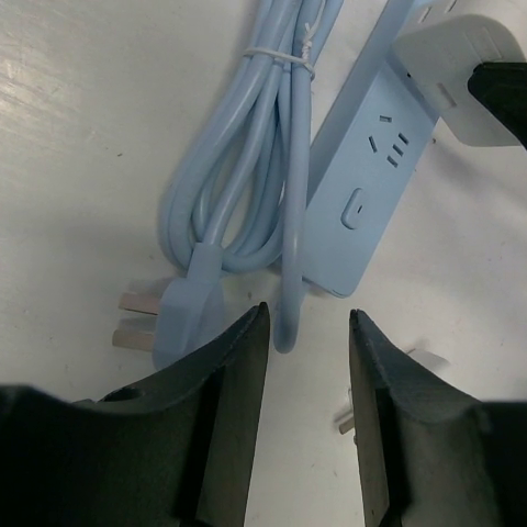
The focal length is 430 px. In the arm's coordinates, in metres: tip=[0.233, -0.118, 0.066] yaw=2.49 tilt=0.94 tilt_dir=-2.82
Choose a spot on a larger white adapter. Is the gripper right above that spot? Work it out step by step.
Larger white adapter: at (450, 37)
Where the gripper would land: (288, 309)
Gap right in the image ≈ 0.049 m
Gap up in the image ≈ 0.098 m
Image right, in the arm's axes = (cos(yaw), sin(yaw)) = (cos(2.49), sin(2.49)) = (-0.795, 0.606)
Image up, in the arm's axes = (-sin(yaw), cos(yaw)) = (-0.606, -0.795)
Move = gap right × image right + gap up × image up = 0.049 × (-0.795, 0.606) + 0.098 × (-0.606, -0.795) = (-0.098, -0.048) m
Target = tip + move = (0.233, -0.118) + (-0.098, -0.048) = (0.135, -0.166) m
Length of the move = √((-0.098)² + (-0.048)²) = 0.109 m
Lined up (within 0.02 m)? 0.109 ≥ 0.02, so no
